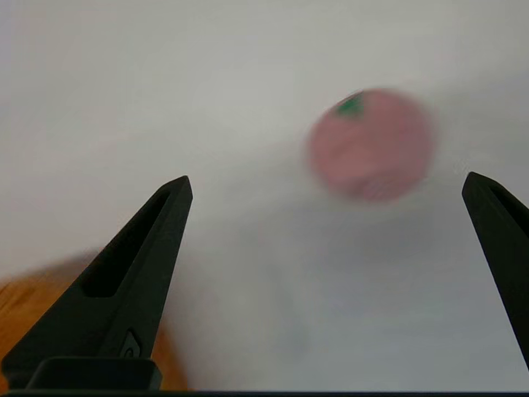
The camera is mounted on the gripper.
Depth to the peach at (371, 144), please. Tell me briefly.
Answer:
Roughly 25.1 centimetres from the viewpoint.
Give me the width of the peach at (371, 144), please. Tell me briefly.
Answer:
8.7 centimetres
